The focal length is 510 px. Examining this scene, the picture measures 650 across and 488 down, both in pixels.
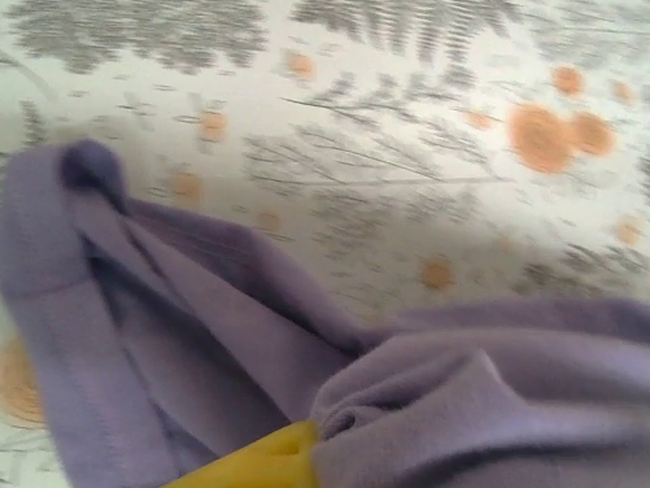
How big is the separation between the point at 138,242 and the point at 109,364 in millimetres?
50

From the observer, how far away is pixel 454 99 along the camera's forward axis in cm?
30.1

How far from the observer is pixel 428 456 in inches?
2.90

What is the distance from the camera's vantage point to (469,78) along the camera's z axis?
30.9 cm

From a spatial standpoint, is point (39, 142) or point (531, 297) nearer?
point (39, 142)

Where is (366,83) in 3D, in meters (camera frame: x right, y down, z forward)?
(0.023, -0.089, 0.285)

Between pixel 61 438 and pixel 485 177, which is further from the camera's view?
pixel 485 177

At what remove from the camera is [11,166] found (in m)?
0.20

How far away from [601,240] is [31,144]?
0.31 metres

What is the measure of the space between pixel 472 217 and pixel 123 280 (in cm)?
18.2

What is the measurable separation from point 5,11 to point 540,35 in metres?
0.31

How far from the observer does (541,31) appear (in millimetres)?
341

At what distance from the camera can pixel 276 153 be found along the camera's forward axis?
255mm

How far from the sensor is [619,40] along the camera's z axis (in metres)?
0.36

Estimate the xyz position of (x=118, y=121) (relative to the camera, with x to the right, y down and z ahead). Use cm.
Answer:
(-9.6, -5.7, 23.6)

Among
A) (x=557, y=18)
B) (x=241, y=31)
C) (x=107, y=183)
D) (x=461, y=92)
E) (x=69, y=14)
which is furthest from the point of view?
(x=557, y=18)

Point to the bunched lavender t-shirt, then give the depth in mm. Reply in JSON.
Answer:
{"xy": [522, 443], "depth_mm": 77}

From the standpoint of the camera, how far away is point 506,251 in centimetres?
27.9
